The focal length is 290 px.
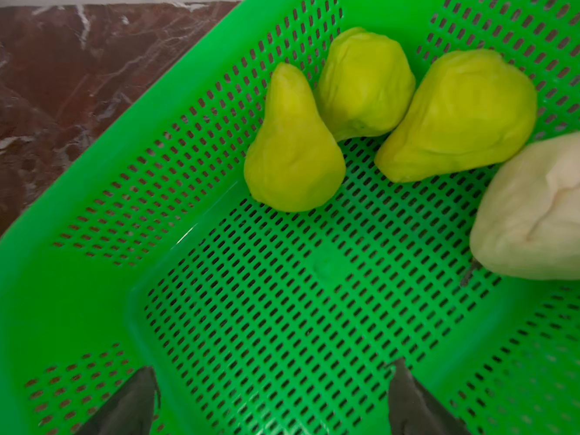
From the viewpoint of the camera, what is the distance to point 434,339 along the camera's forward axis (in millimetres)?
207

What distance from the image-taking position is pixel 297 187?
0.182 metres

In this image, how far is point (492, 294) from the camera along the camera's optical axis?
209 millimetres

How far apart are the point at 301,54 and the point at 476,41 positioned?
116mm

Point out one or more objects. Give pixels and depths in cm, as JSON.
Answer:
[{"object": "green basket", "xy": [41, 267], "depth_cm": 17.3}]

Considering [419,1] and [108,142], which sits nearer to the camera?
[108,142]

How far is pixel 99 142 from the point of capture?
166 millimetres

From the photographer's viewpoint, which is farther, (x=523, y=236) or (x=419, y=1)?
(x=419, y=1)

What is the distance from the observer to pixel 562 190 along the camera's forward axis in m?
0.160

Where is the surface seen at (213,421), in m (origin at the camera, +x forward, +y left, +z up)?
(0.213, 0.057, -0.140)

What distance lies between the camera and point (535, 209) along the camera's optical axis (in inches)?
6.62

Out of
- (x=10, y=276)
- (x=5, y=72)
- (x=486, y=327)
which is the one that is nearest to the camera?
(x=10, y=276)

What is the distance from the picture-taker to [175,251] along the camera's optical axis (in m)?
0.243

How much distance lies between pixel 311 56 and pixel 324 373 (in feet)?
0.700

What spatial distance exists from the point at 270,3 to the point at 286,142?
0.078 m

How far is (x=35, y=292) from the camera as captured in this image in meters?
0.173

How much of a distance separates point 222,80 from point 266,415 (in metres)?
0.215

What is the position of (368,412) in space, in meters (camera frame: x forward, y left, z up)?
(0.205, -0.052, -0.123)
